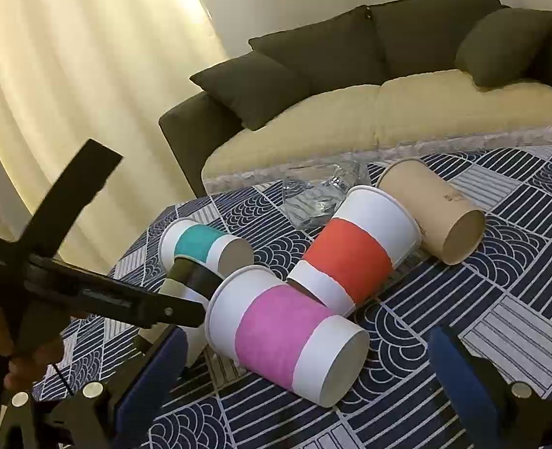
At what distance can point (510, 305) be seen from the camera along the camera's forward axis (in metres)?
0.16

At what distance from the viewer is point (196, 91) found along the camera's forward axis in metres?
1.33

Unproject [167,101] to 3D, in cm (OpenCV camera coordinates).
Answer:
(-48.7, -54.3, 118.3)

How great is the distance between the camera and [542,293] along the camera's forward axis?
0.15 metres

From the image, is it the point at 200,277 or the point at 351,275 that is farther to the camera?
the point at 200,277

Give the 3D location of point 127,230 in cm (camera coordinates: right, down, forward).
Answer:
(-54.7, 1.4, 100.8)

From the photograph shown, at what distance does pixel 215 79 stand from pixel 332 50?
0.47 m

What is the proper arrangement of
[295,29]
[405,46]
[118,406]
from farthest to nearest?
[295,29]
[405,46]
[118,406]

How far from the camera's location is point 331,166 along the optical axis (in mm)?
305

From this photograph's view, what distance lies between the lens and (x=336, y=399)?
15.8cm

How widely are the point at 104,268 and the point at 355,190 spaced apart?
0.95 meters

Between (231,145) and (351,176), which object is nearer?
(351,176)

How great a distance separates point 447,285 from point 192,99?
1.01 m

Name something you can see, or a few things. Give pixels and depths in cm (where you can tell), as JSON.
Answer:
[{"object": "pink cup", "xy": [290, 341], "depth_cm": 15.6}, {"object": "sofa", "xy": [407, 107], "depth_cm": 68.2}, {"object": "curtain", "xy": [66, 68]}]

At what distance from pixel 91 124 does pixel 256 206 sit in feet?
2.75

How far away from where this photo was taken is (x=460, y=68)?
0.77 m

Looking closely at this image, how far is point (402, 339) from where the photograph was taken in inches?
7.25

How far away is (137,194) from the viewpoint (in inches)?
41.42
